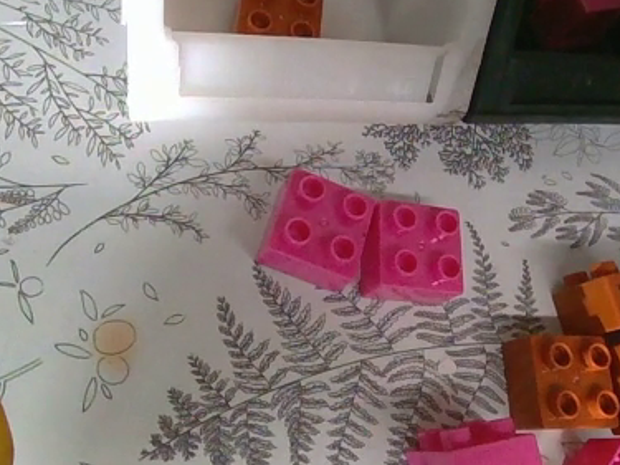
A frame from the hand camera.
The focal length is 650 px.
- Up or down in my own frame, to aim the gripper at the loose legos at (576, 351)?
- down
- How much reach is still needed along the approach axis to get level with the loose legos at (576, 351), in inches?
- 4 inches
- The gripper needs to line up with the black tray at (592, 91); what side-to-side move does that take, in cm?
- right 11 centimeters
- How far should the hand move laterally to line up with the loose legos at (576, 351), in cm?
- right 9 centimeters
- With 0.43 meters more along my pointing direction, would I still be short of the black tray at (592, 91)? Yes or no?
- no
